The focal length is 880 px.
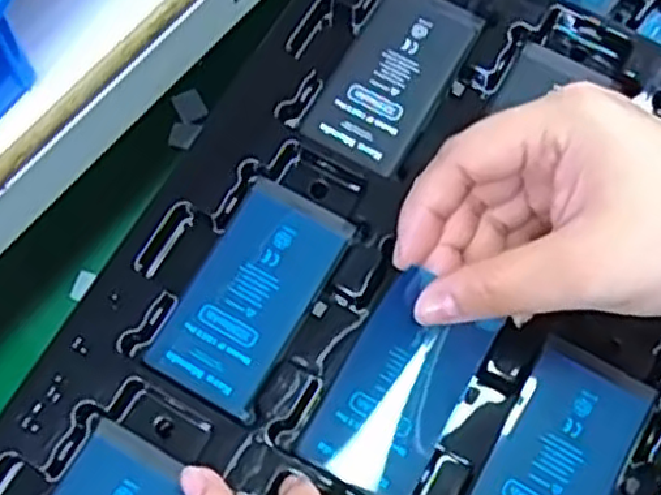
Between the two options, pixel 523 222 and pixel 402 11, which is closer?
pixel 523 222

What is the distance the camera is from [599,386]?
319 millimetres

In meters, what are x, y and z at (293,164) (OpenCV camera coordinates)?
(-0.015, -0.033, 0.349)

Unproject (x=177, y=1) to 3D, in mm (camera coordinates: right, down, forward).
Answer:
(-69, -111, 395)

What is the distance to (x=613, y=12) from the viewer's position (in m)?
0.662

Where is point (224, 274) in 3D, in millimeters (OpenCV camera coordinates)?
(-40, 10, 333)

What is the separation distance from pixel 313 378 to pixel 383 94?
4.71 inches

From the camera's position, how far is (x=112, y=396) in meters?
0.311

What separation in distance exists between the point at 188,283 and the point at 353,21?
13.3cm

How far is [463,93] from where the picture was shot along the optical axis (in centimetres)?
36.4

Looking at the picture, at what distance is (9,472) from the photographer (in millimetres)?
308

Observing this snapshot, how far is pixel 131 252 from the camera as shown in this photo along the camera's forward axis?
33.0 centimetres

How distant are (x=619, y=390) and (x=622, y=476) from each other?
0.099 feet

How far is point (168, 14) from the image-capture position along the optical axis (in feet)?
1.296

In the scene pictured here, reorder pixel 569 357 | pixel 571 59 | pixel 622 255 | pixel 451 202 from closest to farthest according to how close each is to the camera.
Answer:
pixel 622 255, pixel 451 202, pixel 569 357, pixel 571 59

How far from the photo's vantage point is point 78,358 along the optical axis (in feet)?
1.027

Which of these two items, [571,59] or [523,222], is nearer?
[523,222]

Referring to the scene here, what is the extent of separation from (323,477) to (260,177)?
0.118m

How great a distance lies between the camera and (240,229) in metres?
0.339

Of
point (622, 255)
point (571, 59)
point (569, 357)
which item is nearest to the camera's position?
point (622, 255)

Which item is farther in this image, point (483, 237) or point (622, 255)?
point (483, 237)

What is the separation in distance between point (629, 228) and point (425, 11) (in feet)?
0.496

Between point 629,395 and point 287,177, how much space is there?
5.95 inches
